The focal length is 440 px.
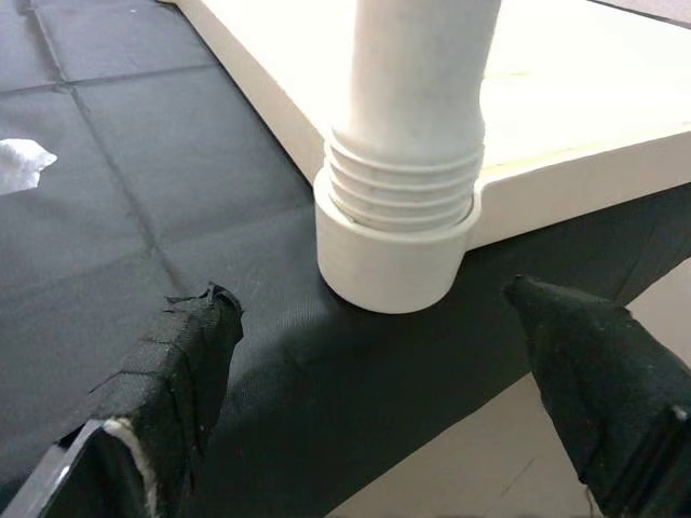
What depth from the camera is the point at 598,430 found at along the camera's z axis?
71mm

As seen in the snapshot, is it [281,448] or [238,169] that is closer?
[281,448]

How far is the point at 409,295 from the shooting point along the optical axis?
0.433ft

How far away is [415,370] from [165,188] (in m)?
0.150

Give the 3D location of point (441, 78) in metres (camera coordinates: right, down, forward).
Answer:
(0.020, -0.038, 0.091)

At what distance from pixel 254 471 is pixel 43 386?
0.070 meters

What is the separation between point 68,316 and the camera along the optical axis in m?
0.154

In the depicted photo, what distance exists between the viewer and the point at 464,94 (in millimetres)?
95

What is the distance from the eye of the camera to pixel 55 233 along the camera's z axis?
0.188 m

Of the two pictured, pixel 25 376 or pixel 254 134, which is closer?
pixel 25 376

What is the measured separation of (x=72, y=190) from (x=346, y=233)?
16.6 cm

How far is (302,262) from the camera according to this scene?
0.178 meters

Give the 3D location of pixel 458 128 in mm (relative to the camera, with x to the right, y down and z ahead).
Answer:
(25, -30, 98)

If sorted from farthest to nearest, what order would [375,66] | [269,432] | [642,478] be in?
[269,432] → [375,66] → [642,478]

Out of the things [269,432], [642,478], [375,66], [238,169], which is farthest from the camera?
[238,169]

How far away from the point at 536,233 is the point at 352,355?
0.277 ft

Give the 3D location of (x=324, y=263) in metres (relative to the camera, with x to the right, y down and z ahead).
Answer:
(-0.007, 0.002, 0.143)

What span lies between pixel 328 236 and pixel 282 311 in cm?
4.3

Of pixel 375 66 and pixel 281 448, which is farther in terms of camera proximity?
pixel 281 448

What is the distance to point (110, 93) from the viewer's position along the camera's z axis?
0.981 ft

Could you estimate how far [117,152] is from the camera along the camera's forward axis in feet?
0.789

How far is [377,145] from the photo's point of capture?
0.100 meters

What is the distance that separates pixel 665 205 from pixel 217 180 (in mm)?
229
